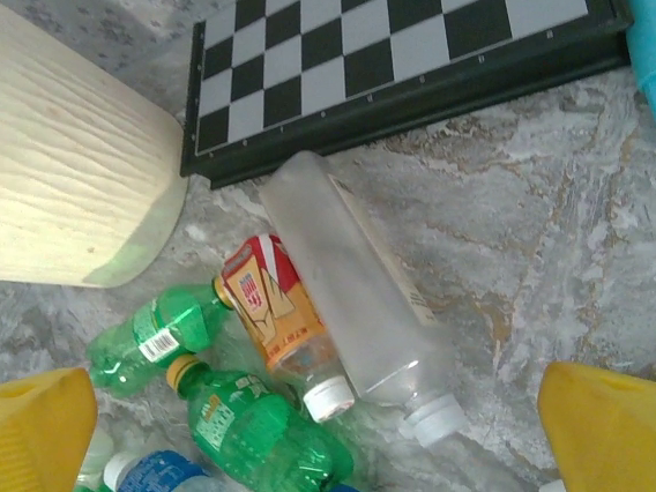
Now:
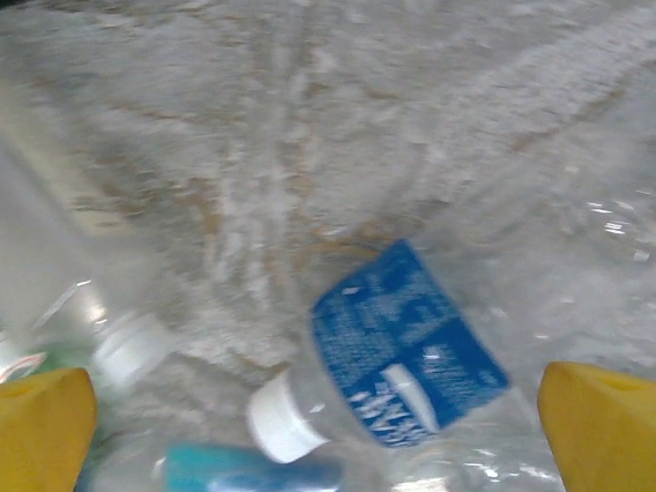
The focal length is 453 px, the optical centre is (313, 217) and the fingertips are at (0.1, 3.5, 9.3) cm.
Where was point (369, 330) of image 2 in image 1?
out of view
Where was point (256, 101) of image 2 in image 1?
[555, 241]
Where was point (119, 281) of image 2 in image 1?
[433, 362]
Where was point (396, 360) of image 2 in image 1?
out of view
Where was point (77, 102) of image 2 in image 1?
[403, 218]
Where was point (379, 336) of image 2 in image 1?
out of view
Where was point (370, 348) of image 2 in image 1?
out of view
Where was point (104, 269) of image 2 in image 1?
[428, 352]
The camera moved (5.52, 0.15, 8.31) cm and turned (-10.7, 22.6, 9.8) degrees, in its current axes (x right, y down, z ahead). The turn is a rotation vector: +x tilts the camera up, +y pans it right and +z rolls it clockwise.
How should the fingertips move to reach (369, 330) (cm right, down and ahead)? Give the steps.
Same point in image 1: out of view, so can't triangulate
Depth by eye ≈ 14.4 cm
Right of the camera = (x - centre x) × depth / focal length = (369 - 313) × 14.4 / 453 = 1.8 cm
Down from the camera = (y - centre y) × depth / focal length = (330 - 217) × 14.4 / 453 = 3.6 cm
Offset = (right, down, depth) - fingertips = (1.8, 3.6, 14.4) - (0.1, 3.5, 9.3) = (1.7, 0.1, 5.1) cm
Would the fingertips close on that exact spot? no
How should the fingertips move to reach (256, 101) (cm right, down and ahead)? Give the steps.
Same point in image 1: (555, 241)
Lens distortion: small
Corrected for the turn = (555, 241) rotated by (10.7, -22.6, -9.8) degrees = (352, 134)
Parallax in x = 352 - 256 = 96 px
Pixels from centre = 352 - 313 = 39 px
Depth = (focal length × move right - pixels from centre × move ahead) / parallax = (453 × 5.52 - 39 × 8.31) / 96 = (2500.56 - 324.09) / 96 = 2176.47 / 96 = 22.7 cm
Right of the camera = (x - centre x) × depth / focal length = (256 - 313) × 22.7 / 453 = -2.9 cm
Down from the camera = (y - centre y) × depth / focal length = (101 - 217) × 22.7 / 453 = -5.8 cm
Offset = (right, down, depth) - fingertips = (-2.9, -5.8, 22.7) - (0.1, 3.5, 9.3) = (-3.0, -9.3, 13.4) cm
Would the fingertips close on that exact spot? no
